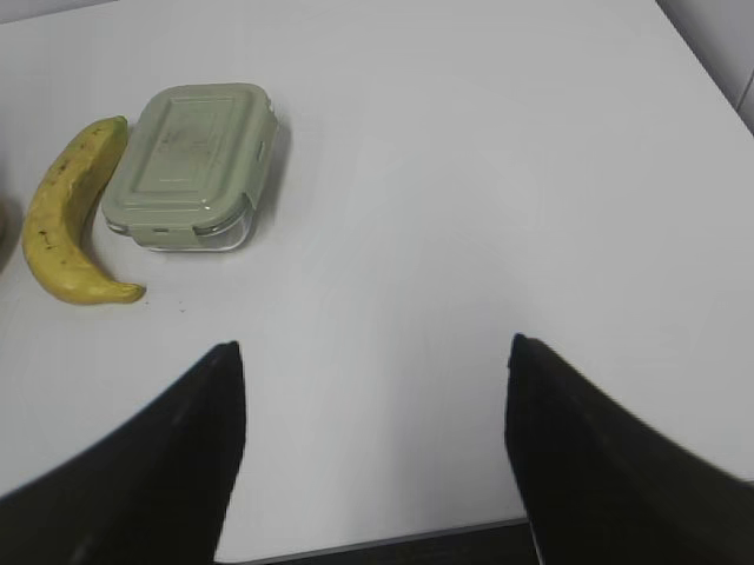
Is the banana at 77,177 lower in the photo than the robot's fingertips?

No.

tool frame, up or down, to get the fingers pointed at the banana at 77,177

Down.

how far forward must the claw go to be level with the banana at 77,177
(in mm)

Roughly 350 mm.

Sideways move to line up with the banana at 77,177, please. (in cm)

22.7 cm to the left.

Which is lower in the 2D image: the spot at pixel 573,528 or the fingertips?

The spot at pixel 573,528.

